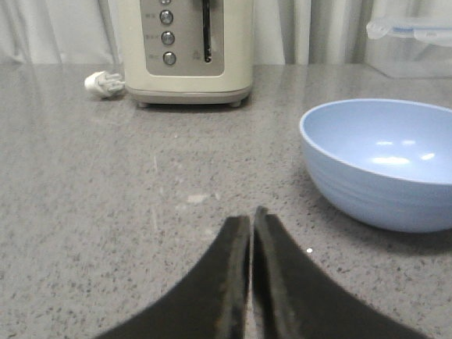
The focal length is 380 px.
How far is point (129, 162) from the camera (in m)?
0.328
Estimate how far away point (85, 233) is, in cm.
24.2
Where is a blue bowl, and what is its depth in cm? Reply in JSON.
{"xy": [408, 166], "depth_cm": 30.4}
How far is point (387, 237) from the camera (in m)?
0.243
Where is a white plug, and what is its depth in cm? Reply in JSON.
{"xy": [104, 84], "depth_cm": 46.7}
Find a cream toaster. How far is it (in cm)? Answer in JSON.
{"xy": [186, 31], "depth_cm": 39.6}
